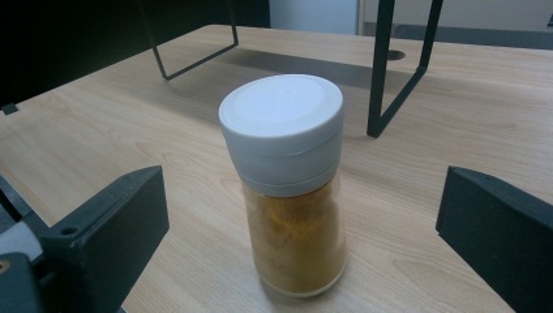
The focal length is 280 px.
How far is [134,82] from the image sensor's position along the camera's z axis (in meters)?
0.661

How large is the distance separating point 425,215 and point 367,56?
42.0cm

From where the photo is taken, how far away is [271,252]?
0.203 meters

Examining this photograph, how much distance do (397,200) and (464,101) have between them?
23.8 centimetres

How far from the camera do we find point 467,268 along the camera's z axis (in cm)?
23.3

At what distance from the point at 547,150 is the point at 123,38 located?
1199mm

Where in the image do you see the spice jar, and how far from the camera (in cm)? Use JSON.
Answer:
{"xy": [287, 189], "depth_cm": 15.7}

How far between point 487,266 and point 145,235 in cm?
9.5

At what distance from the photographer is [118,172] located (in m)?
0.404

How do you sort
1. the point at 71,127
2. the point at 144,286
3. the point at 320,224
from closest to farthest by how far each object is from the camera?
the point at 320,224 → the point at 144,286 → the point at 71,127

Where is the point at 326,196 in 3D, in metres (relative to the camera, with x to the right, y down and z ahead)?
(0.031, 0.024, 0.172)

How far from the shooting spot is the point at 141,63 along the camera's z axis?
766 millimetres

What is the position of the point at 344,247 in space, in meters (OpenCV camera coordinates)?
(0.057, 0.073, 0.229)

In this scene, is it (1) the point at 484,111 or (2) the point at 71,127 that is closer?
(1) the point at 484,111

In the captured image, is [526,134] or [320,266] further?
[526,134]

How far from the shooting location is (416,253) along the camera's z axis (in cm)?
25.0

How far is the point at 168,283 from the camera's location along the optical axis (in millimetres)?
262

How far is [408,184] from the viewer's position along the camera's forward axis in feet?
1.022
